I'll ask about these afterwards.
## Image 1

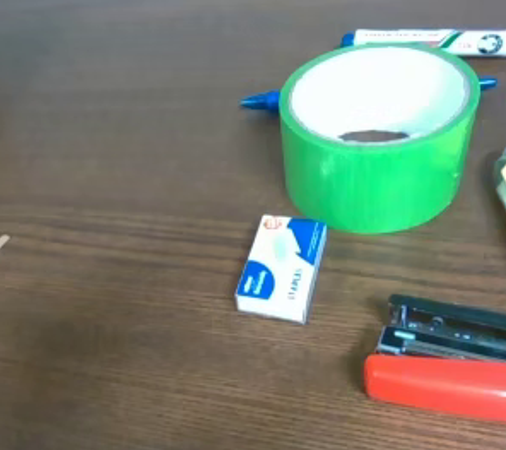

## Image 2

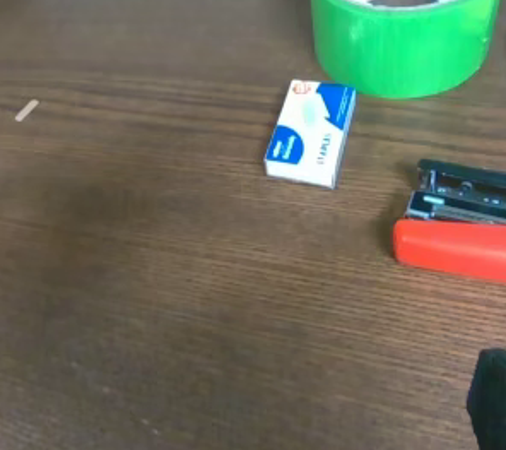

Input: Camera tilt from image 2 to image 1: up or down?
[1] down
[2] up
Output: 2
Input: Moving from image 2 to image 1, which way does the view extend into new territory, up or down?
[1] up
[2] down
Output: 1
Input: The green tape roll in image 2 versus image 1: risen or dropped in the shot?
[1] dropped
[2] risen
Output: 2
